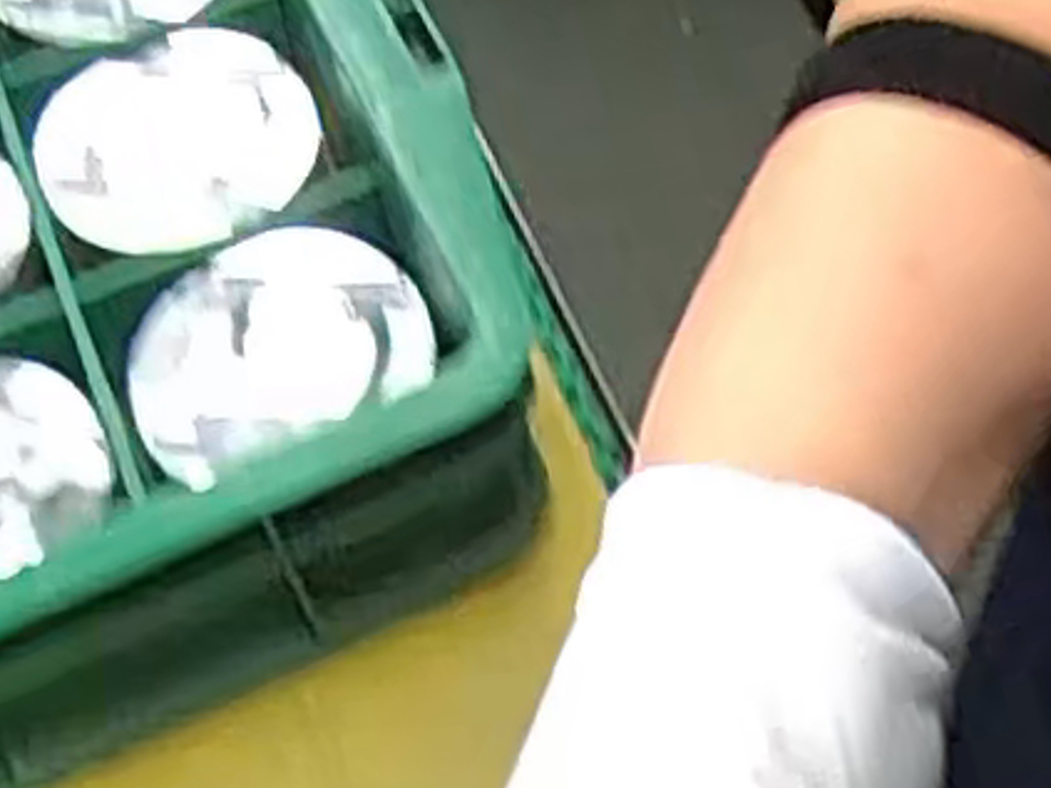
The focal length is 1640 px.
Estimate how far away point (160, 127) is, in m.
0.52
